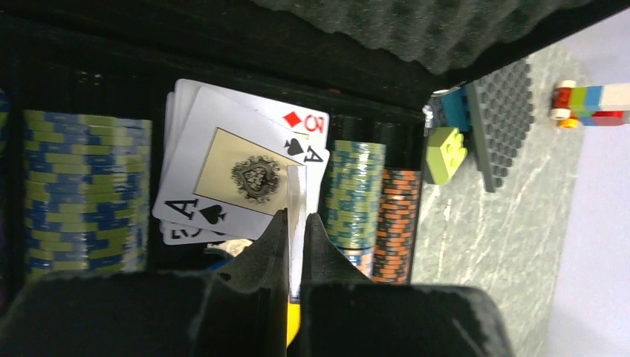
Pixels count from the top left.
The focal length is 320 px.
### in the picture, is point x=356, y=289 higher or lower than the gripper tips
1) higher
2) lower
2)

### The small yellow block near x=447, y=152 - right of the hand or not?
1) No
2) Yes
2)

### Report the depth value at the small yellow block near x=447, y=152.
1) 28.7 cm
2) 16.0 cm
1)

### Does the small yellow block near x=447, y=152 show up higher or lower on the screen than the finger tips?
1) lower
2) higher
2)

